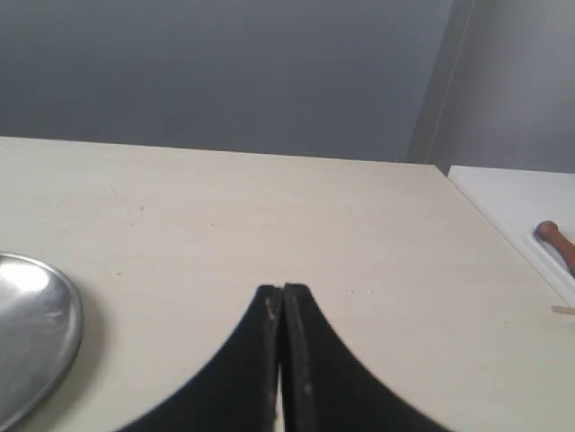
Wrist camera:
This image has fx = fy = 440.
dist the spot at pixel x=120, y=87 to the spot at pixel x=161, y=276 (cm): 53
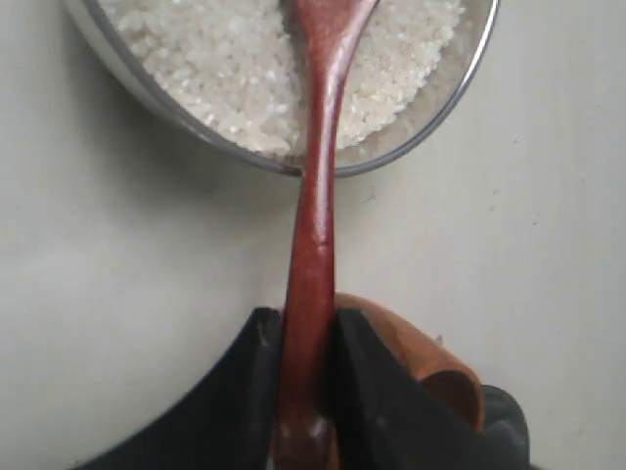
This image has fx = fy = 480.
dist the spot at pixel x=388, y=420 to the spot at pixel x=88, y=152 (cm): 13
